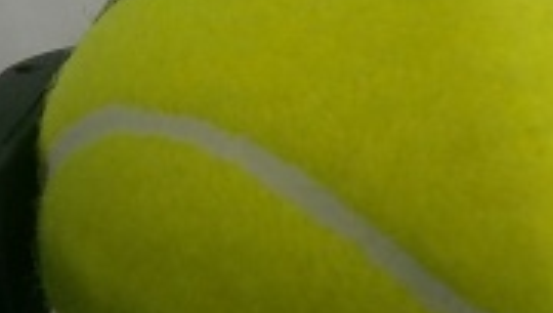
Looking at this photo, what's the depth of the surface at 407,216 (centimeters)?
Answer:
Around 5.7 centimeters.
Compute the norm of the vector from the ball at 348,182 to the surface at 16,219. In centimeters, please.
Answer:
About 4.2 centimeters.
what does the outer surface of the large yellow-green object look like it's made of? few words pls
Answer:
Fuzzy felt
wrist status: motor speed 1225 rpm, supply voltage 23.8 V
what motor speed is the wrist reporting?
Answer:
The wrist is reporting a motor speed of 1225 rpm.
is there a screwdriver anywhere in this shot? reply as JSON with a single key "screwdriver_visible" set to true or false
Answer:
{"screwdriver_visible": false}
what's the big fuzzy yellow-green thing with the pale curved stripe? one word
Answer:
Ball
